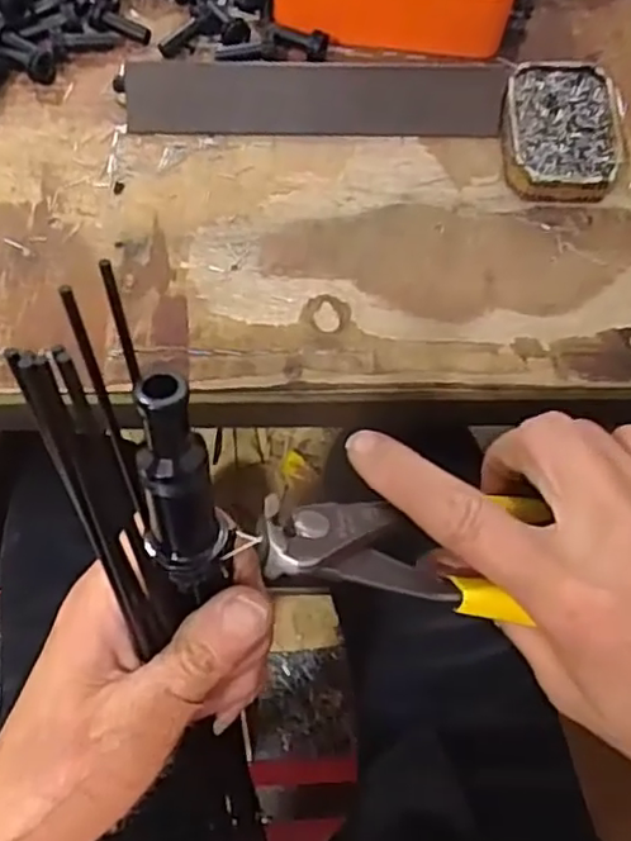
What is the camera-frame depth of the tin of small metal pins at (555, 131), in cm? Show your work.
Opposite edges: (562, 62), (562, 201)
Real size parallel to the image plane ~ 8.0 cm
Size in pixels = 201 - 62 = 139 px
Focal length ~ 770 px
Distance from the camera = focal length * real size / size in pixels = 770 * 8.0 / 139 = 44.3 cm
